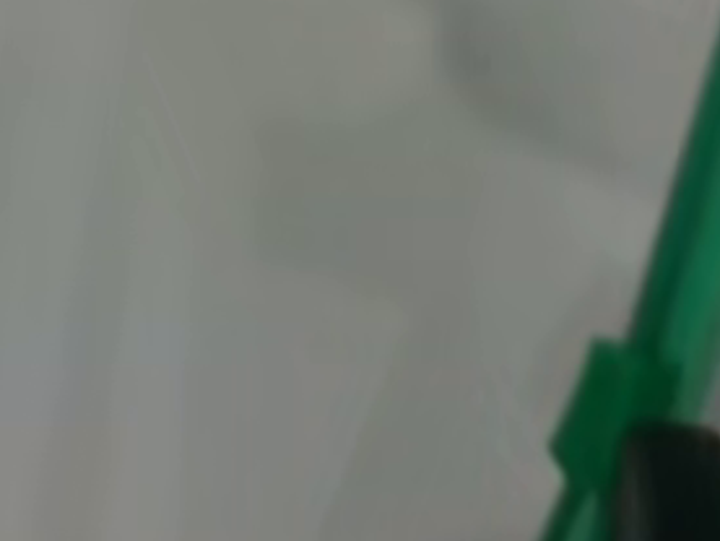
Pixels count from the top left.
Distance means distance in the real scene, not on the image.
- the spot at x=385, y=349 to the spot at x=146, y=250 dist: 0.05m
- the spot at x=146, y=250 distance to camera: 0.29m
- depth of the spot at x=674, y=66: 0.29m
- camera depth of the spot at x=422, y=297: 0.28m
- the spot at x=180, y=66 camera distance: 0.30m
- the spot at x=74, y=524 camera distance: 0.28m
